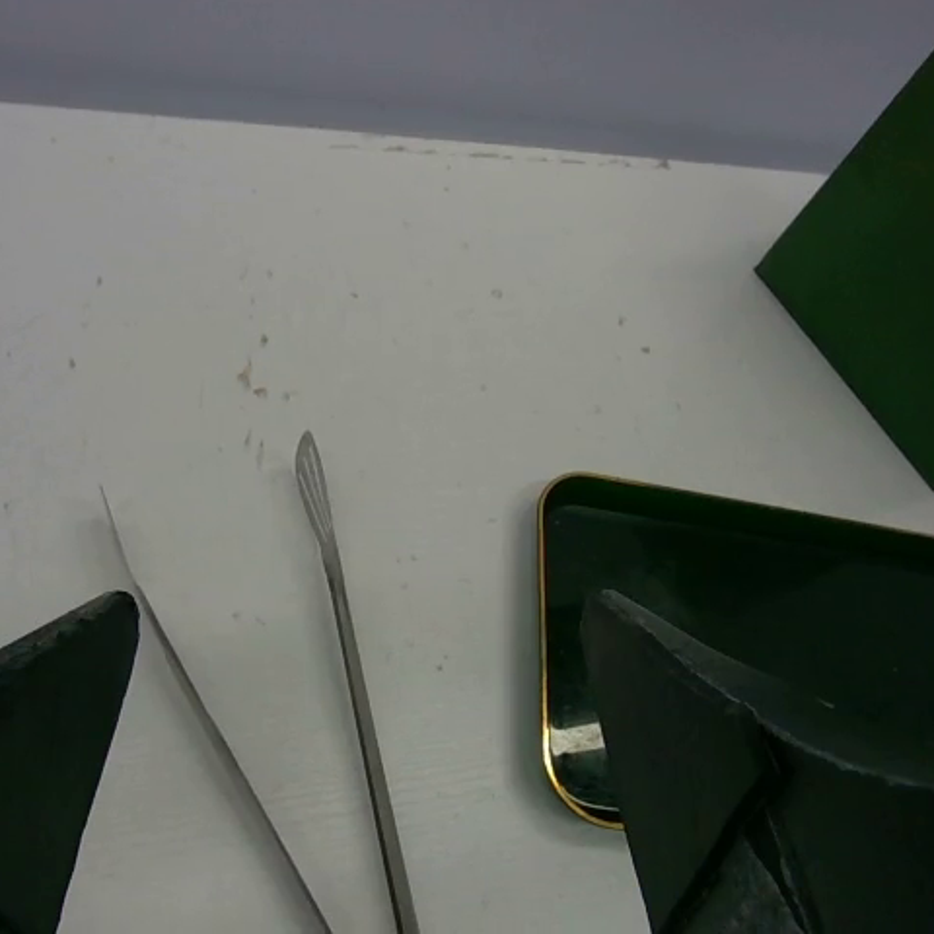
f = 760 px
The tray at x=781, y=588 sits 368 mm from the gripper's fingertips.
